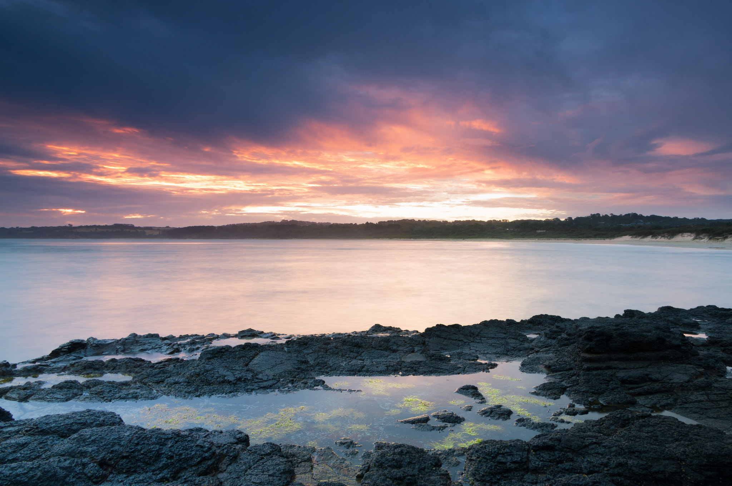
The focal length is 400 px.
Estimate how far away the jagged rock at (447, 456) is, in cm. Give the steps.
Edge pixels: (428, 451), (467, 448)
Real size: about 29.1 cm
Size in pixels = sqrt((467 - 428)^2 + (451 - 448)^2) = 39 px
Distance from the camera = focal length * real size / size in pixels = 400 * 29.1 / 39 = 298.5 cm
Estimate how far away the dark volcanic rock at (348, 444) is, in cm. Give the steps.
Edge pixels: (335, 440), (355, 447)
Real size: about 17.1 cm
Size in pixels = sqrt((355 - 335)^2 + (447 - 440)^2) = 21 px
Distance from the camera = focal length * real size / size in pixels = 400 * 17.1 / 21 = 325.7 cm
